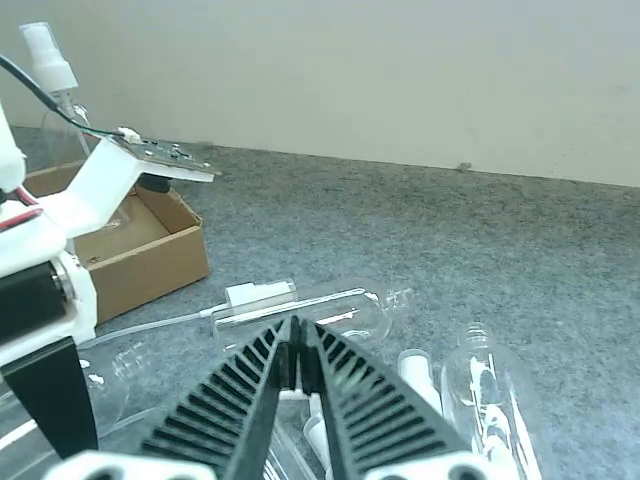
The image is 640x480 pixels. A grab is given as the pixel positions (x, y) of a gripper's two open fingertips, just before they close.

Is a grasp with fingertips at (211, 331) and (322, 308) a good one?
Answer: No

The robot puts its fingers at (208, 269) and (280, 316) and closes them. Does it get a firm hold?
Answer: No

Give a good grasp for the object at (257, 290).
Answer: [[204, 324], [321, 292]]

